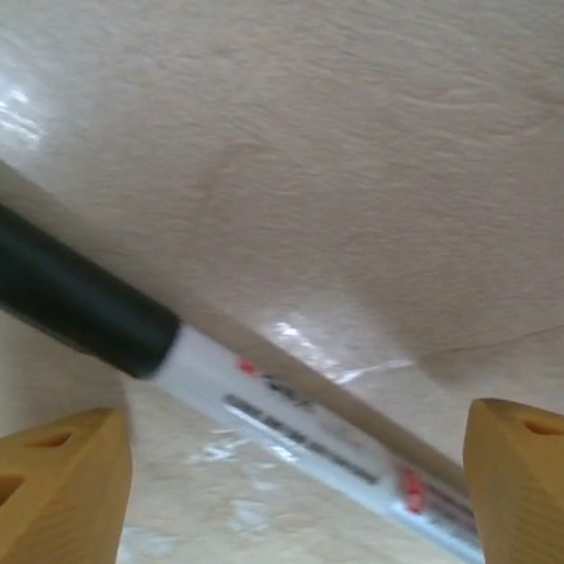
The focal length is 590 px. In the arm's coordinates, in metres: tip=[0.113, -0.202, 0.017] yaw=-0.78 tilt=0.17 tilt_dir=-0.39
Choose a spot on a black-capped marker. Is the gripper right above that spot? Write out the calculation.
Black-capped marker: at (264, 392)
Going straight down, the gripper lands at: (291, 430)
Error right in the image: about -0.003 m
Error up in the image: about 0.008 m
Image right, in the arm's axes = (cos(yaw), sin(yaw)) = (cos(-0.78), sin(-0.78)) = (0.711, -0.703)
Image up, in the arm's axes = (-sin(yaw), cos(yaw)) = (0.703, 0.711)
Move = error right * image right + error up * image up = -0.003 * (0.711, -0.703) + 0.008 * (0.703, 0.711) = (0.003, 0.008) m
New position = tip + move = (0.113, -0.202) + (0.003, 0.008) = (0.116, -0.194) m
Length of the move = sqrt(0.003^2 + 0.008^2) = 0.009 m
Lined up (within 0.02 m)? 0.009 < 0.02, so yes
